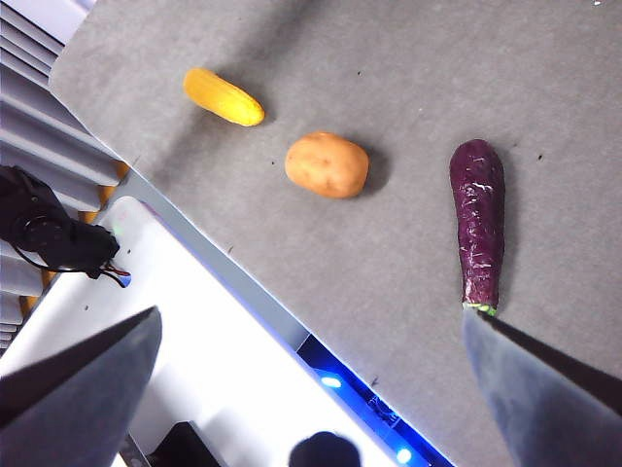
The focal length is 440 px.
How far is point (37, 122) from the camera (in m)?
1.435
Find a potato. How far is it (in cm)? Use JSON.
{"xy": [328, 163], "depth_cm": 41.9}
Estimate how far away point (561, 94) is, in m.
0.398
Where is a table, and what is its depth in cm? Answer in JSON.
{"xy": [389, 58], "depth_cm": 48.6}
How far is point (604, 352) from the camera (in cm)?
33.4
